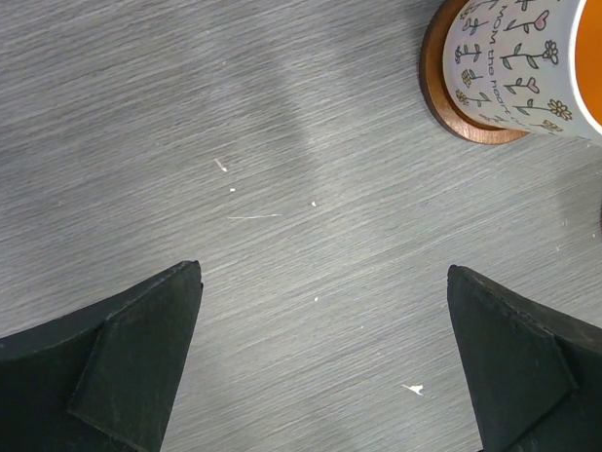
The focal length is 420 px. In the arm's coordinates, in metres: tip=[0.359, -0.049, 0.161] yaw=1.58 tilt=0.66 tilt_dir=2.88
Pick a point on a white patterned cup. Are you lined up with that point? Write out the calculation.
White patterned cup: pixel (599, 53)
Going straight down, the gripper lands at: (284, 196)
Gap right in the image ≈ 0.171 m
Gap up in the image ≈ 0.087 m
Image right, in the arm's axes = (cos(yaw), sin(yaw)) = (cos(1.58), sin(1.58)) = (-0.009, 1.000)
Image up, in the arm's axes = (-sin(yaw), cos(yaw)) = (-1.000, -0.009)
Move = gap right × image right + gap up × image up = 0.171 × (-0.009, 1.000) + 0.087 × (-1.000, -0.009) = (-0.089, 0.170) m
New position = tip + move = (0.359, -0.049) + (-0.089, 0.170) = (0.270, 0.121) m
Length of the move = √((-0.089)² + 0.170²) = 0.192 m
Lined up (within 0.02 m)? 0.192 ≥ 0.02, so no
